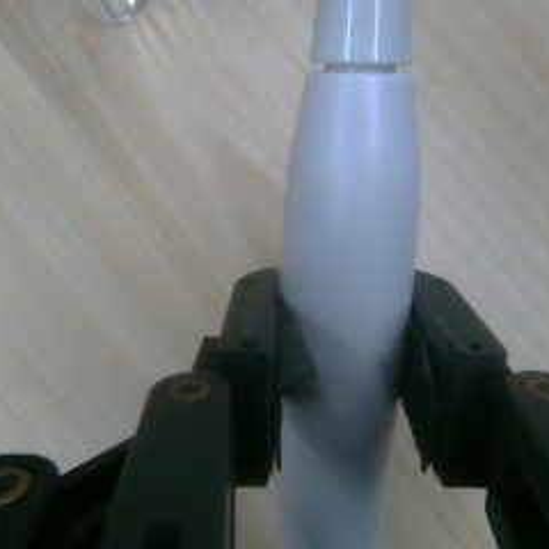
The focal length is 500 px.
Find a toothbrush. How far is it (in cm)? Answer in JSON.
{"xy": [351, 186], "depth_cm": 7.8}
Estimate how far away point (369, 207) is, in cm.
7.9
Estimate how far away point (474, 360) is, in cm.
7.3
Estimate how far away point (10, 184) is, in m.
0.157
